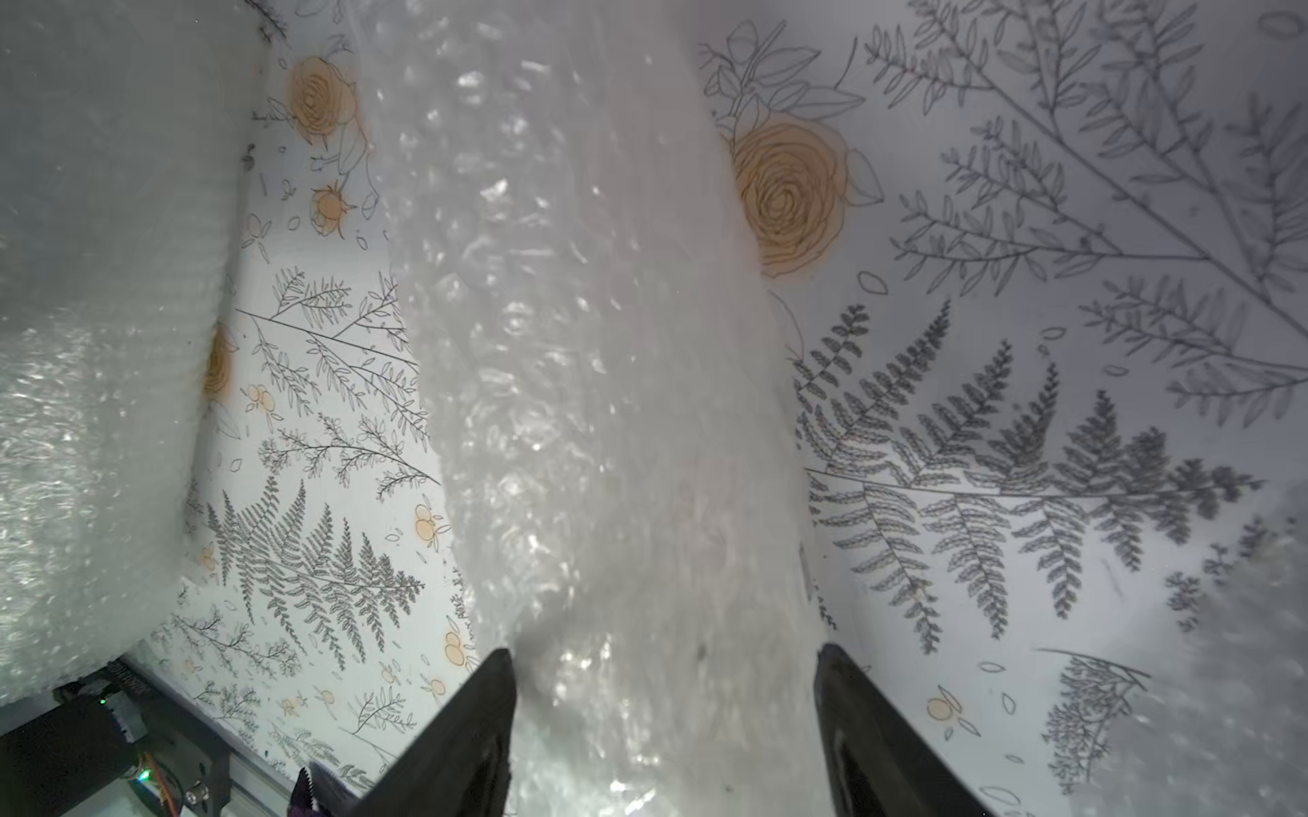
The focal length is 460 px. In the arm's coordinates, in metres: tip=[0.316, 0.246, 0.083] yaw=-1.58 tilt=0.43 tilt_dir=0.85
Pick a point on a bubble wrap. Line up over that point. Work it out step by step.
Bubble wrap: at (129, 80)
Where the gripper would land: (729, 530)
Error right in the image ≈ -0.194 m
Error up in the image ≈ 0.138 m
Image right, in the arm's axes = (cos(yaw), sin(yaw)) = (cos(-1.58), sin(-1.58)) = (-0.009, -1.000)
Image up, in the arm's axes = (-sin(yaw), cos(yaw)) = (1.000, -0.009)
Move = error right × image right + error up × image up = -0.194 × (-0.009, -1.000) + 0.138 × (1.000, -0.009) = (0.140, 0.193) m
New position = tip + move = (0.316, 0.246) + (0.140, 0.193) = (0.456, 0.439) m
Distance to move = √(0.140² + 0.193²) = 0.238 m
Lined up before the move (within 0.02 m)? 0.238 ≥ 0.02, so no
